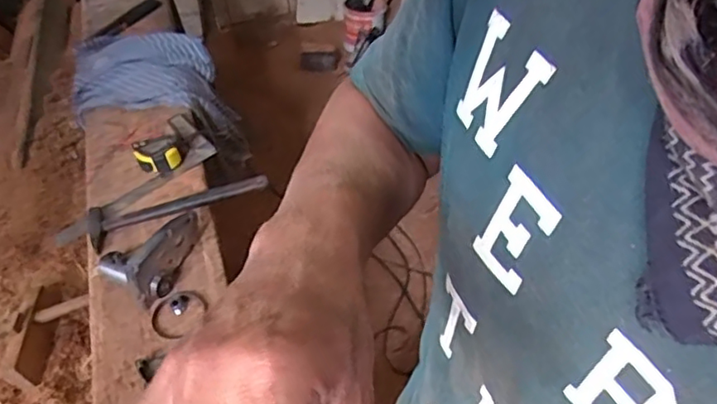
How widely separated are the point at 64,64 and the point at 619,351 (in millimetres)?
1821

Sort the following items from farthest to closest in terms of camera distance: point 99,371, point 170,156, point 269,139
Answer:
point 269,139
point 170,156
point 99,371

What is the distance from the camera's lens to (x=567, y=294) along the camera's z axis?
268mm

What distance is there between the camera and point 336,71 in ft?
8.486

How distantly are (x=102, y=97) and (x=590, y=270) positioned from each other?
1.114 meters

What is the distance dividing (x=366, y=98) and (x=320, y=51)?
2260 millimetres

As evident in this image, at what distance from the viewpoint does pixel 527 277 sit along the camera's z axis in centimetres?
28.5

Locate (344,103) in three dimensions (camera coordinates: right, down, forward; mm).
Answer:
(-10, -71, 431)

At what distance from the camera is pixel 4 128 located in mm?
1481

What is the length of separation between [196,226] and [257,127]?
134.2cm

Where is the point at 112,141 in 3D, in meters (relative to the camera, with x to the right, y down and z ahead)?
(-0.455, -0.112, 1.108)

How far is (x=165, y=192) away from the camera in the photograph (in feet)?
3.356

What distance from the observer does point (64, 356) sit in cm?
101.0

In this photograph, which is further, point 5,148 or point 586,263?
point 5,148

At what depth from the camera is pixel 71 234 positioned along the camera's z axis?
3.213 ft

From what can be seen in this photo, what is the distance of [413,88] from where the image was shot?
1.267ft

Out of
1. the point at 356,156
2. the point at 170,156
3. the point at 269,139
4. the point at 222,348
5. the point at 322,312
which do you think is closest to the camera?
the point at 222,348

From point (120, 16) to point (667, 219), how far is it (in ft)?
4.685

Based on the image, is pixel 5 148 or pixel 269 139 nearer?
pixel 5 148

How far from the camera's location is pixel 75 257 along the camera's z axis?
117.2cm

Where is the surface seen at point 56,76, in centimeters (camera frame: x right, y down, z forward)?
(-85.0, -35.3, 169.0)

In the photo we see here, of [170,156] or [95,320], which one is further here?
[170,156]

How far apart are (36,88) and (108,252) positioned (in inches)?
35.82
